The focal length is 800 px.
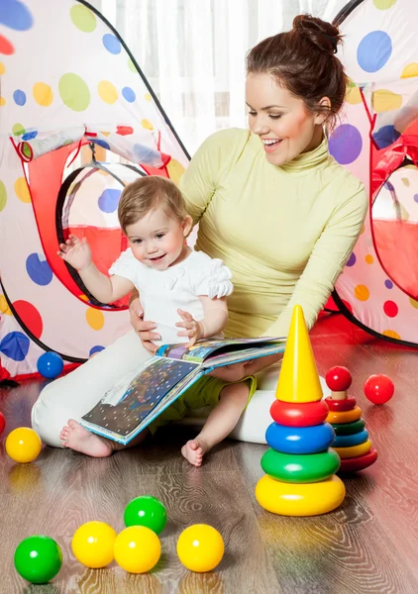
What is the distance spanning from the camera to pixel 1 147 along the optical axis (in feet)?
7.25

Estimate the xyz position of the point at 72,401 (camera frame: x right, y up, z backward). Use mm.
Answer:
(-278, -213, -1626)

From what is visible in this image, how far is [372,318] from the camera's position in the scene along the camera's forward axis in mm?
2729

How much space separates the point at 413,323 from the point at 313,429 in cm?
146

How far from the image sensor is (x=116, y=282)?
1.68m

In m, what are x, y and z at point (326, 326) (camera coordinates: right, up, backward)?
(0.43, -0.11, -2.92)

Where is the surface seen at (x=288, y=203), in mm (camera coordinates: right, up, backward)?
(170, 199, -1696)

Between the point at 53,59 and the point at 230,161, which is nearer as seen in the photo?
the point at 230,161

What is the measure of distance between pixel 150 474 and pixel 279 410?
351 millimetres

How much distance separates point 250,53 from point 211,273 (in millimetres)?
450

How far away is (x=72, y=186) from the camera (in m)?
2.41

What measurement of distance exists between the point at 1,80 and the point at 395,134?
1230mm

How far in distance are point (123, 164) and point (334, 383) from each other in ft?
3.72

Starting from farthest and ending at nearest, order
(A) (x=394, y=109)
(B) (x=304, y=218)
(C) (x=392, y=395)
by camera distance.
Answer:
(A) (x=394, y=109) > (C) (x=392, y=395) > (B) (x=304, y=218)

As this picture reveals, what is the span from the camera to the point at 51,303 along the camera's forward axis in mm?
2340

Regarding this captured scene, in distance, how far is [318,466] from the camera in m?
1.24

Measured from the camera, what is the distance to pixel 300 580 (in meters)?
1.05

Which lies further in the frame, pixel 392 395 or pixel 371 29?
pixel 371 29

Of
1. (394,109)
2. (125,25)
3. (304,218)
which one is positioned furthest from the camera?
(125,25)

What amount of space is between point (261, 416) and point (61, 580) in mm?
647

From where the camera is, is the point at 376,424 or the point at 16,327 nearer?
the point at 376,424

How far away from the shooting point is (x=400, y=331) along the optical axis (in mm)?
2656

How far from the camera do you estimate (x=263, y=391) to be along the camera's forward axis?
1.66m
